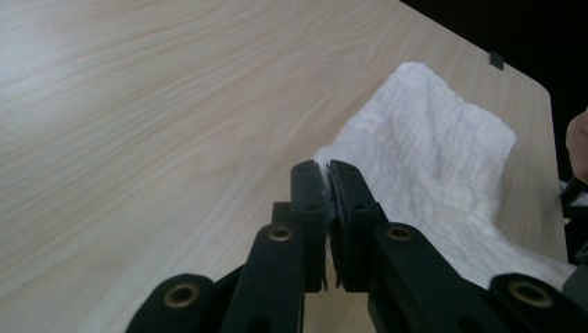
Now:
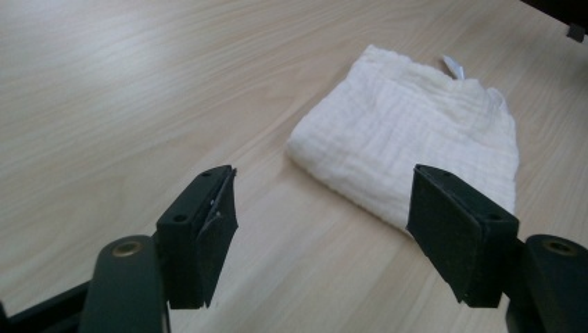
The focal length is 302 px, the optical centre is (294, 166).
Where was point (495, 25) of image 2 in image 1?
[432, 55]
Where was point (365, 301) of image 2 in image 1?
out of view
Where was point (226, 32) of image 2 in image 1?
[141, 79]
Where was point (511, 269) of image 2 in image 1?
on the gripper
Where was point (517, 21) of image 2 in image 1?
[449, 50]
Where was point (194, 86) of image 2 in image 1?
[98, 164]
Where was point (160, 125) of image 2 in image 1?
[43, 237]
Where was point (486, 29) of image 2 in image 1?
[425, 59]
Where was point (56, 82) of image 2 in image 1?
out of view
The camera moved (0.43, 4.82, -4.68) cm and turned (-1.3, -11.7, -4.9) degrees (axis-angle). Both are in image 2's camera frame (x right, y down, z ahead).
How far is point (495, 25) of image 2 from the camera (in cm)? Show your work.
In image 1: (432, 55)
Lens distortion: small
With the camera's turn undone = (432, 55) rotated by (1.3, 11.7, 4.9) degrees = (528, 49)
Parallax in x = 528 - 495 = 33 px
Pixels from centre = 528 - 294 = 234 px
Depth = (focal length * move right - pixels from centre * move ahead) / parallax = (302 * 0.43 - 234 * (-4.68)) / 33 = (129.86 - (-1095.12)) / 33 = 1224.98 / 33 = 37.1 cm
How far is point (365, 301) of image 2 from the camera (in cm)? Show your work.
In image 1: out of view, so can't triangulate
Depth by eye ~ 16.6 cm
